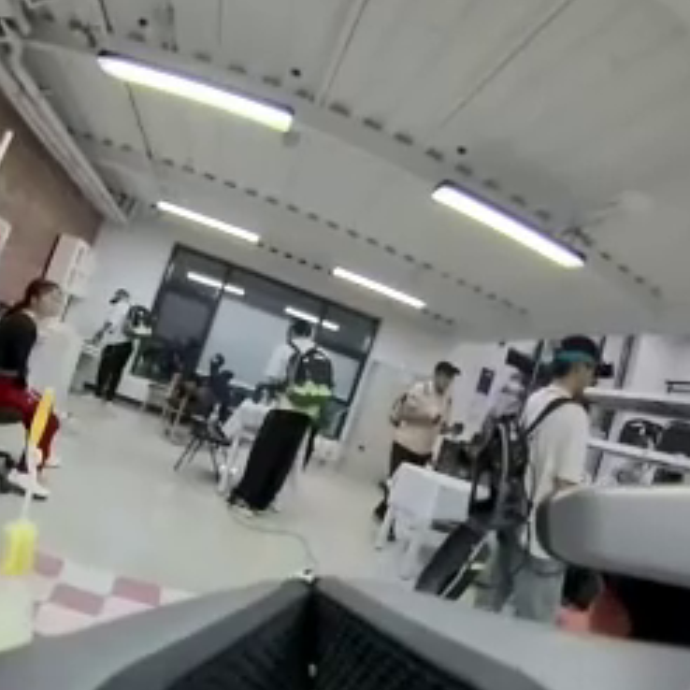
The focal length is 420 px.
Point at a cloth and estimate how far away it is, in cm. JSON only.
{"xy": [281, 430], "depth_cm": 309.0}
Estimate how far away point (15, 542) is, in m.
0.489
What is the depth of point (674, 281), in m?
2.782
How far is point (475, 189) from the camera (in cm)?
269.3
